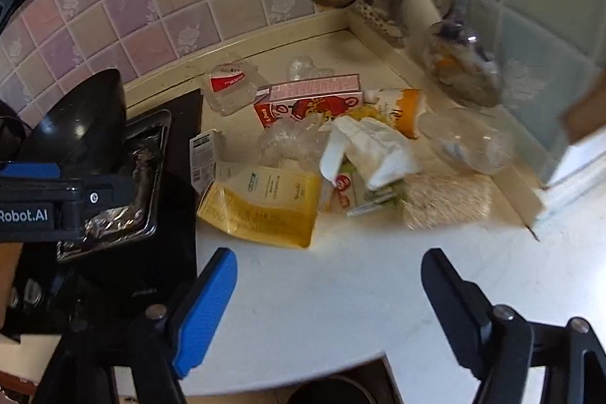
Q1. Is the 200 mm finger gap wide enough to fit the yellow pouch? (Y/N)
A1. Y.

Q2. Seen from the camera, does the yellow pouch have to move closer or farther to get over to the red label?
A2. Farther.

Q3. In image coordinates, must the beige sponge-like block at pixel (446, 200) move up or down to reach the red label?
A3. Up.

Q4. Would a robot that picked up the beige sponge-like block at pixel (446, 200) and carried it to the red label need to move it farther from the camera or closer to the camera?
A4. Farther.

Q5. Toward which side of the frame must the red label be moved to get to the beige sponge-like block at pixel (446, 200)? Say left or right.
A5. Right.

